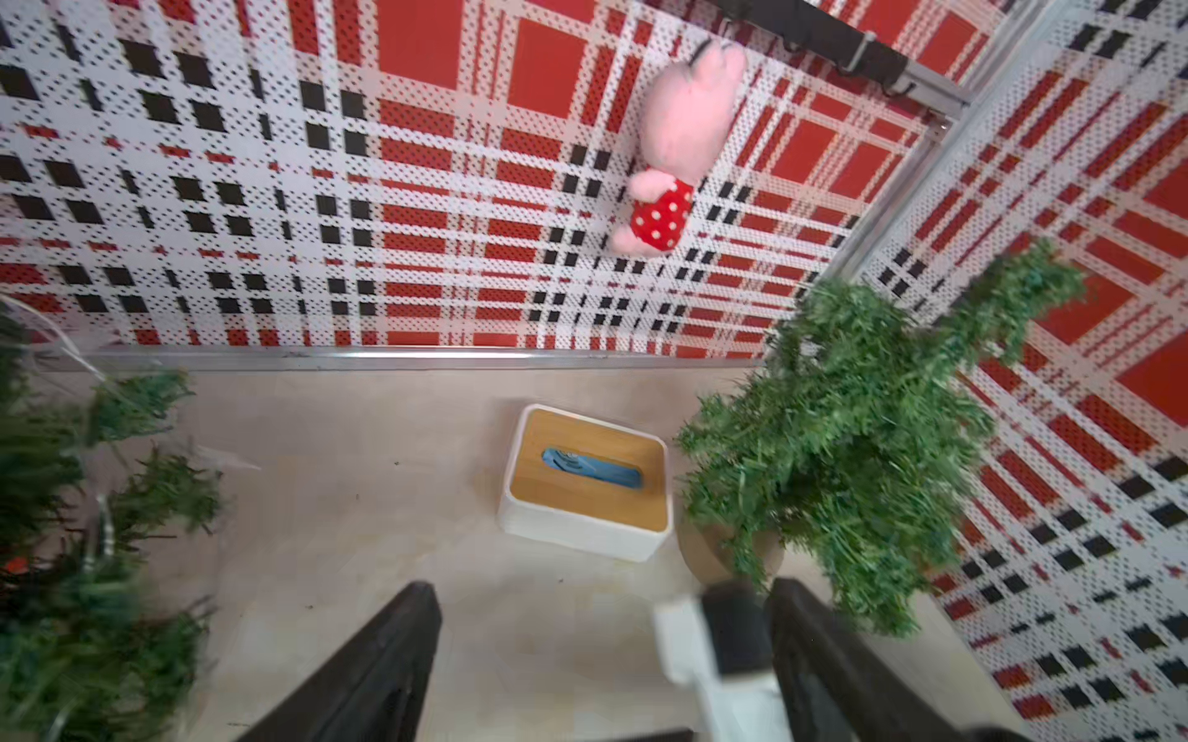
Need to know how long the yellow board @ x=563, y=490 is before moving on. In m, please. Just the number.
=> 0.167
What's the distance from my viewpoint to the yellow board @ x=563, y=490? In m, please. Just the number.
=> 0.425
